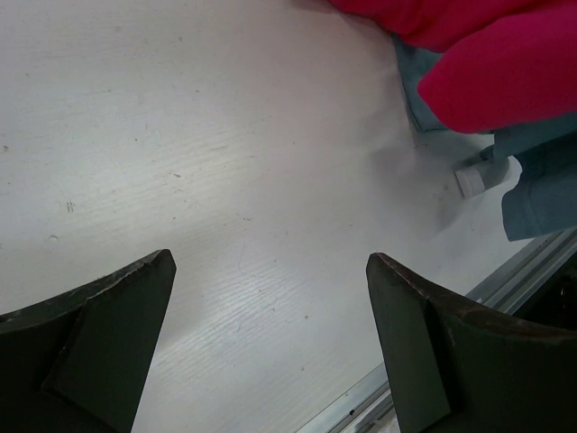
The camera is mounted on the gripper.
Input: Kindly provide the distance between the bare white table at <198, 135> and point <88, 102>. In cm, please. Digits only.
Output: 7.0
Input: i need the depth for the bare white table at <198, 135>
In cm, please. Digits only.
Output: 24.8
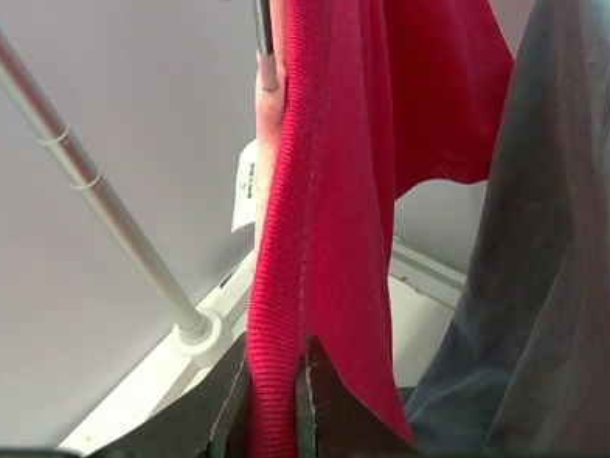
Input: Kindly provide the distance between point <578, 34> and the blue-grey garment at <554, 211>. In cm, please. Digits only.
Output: 11.7
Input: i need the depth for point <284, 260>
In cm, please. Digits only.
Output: 11.9
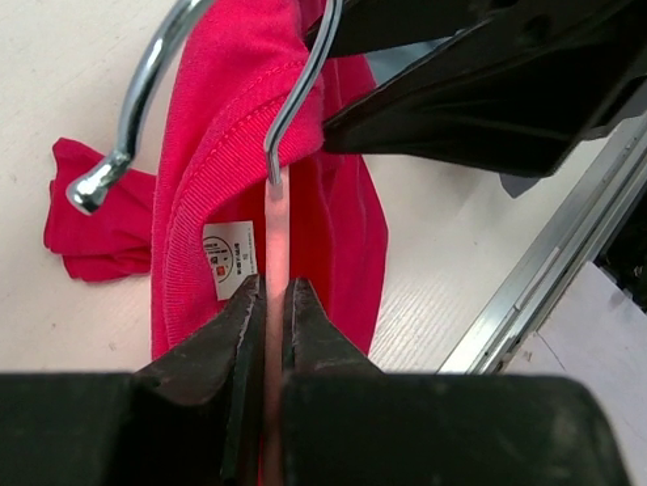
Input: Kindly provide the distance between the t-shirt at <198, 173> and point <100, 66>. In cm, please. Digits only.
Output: 33.8
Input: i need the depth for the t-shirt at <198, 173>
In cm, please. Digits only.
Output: 14.3
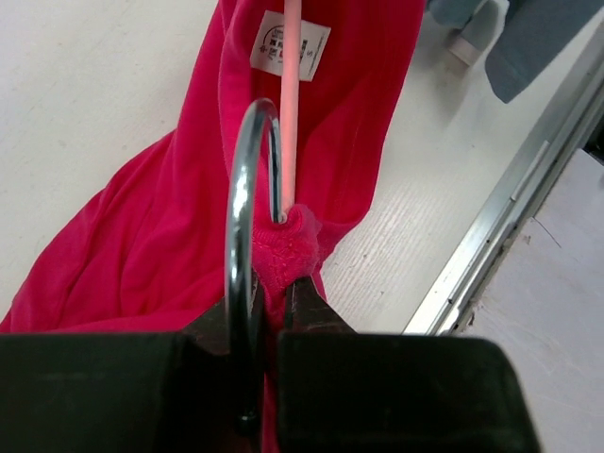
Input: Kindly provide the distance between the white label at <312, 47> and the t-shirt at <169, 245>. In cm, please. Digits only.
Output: 20.9
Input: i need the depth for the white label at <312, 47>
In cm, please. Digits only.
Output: 16.1
